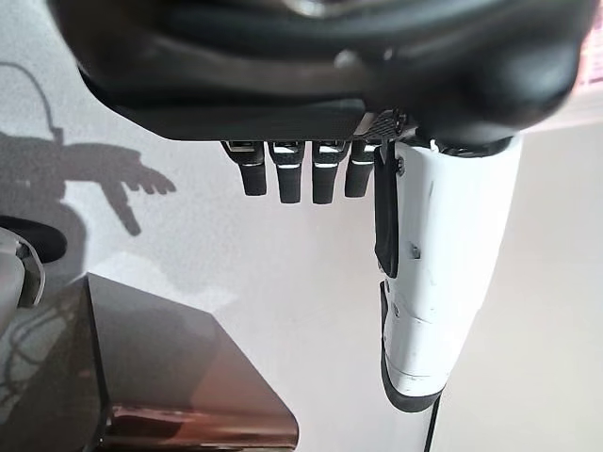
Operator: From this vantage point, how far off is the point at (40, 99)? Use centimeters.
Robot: 49.1
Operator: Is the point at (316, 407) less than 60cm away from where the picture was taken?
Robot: nope
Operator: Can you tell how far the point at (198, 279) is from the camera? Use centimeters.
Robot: 70.3
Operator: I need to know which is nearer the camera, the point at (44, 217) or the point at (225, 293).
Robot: point at (44, 217)
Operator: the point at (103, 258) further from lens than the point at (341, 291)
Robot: nope
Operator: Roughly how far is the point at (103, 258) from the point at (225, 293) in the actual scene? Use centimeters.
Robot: 27.8
